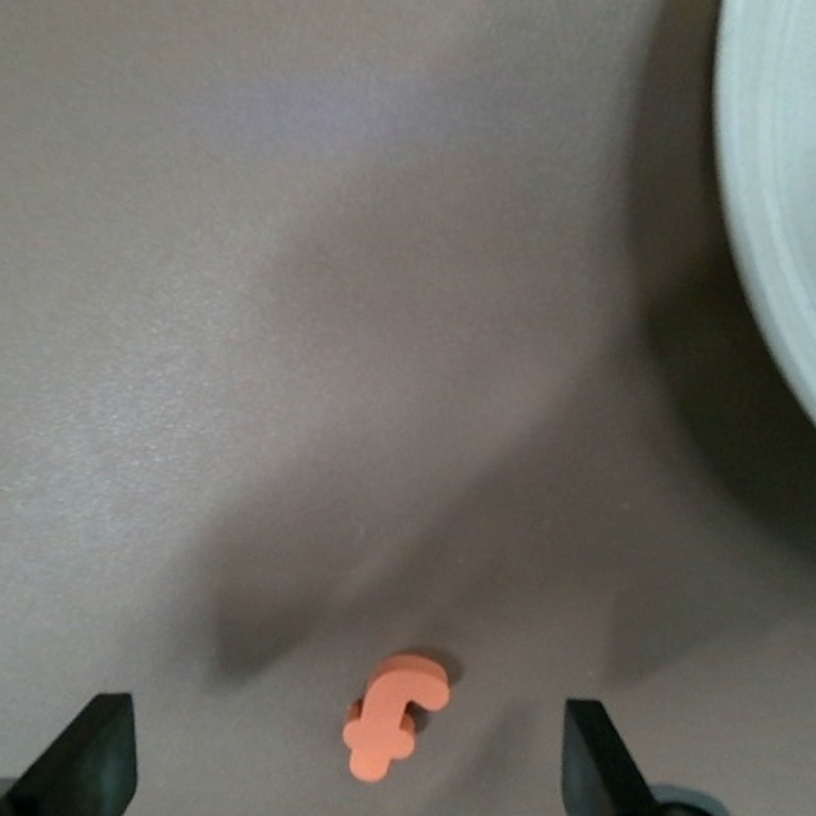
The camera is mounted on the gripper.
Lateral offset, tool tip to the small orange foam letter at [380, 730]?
Approximately 0.6 cm to the right.

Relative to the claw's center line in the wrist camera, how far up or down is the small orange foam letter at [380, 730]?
Roughly 0.6 cm down.

